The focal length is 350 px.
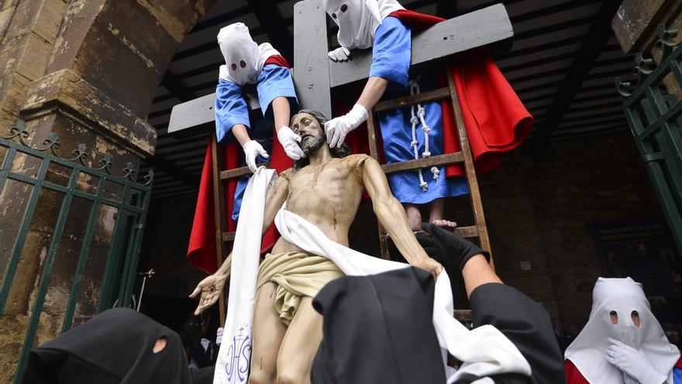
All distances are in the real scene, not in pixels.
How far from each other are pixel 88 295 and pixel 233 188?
108cm

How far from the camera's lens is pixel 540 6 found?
4.00 metres

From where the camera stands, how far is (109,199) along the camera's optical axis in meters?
2.22

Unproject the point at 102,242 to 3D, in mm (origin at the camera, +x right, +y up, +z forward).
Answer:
(-1560, -330, 2287)

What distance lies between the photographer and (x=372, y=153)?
1.91 meters

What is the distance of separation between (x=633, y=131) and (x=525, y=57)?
3505 millimetres

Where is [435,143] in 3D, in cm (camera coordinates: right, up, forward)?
(53, 27, 196)

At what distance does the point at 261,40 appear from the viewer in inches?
171

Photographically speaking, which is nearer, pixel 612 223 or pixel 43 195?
pixel 43 195

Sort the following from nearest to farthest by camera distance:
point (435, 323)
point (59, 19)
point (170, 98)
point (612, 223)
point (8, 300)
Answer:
point (435, 323), point (8, 300), point (59, 19), point (170, 98), point (612, 223)

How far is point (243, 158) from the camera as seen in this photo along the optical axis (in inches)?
102

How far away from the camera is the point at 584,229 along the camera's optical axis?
20.6 ft

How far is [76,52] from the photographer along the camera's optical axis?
7.91ft

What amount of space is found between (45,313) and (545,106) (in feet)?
22.5

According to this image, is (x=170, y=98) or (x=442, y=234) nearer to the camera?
(x=442, y=234)

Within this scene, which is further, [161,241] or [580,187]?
[161,241]

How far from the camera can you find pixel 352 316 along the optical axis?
1.79ft

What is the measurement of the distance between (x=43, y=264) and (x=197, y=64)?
3.36 m

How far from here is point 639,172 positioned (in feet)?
20.9

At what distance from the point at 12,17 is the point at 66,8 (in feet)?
1.60

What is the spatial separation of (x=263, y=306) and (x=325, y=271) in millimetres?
310

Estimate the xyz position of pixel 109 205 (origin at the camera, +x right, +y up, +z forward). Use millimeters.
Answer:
(-1461, -83, 2207)

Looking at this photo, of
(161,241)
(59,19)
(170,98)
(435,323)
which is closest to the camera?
(435,323)
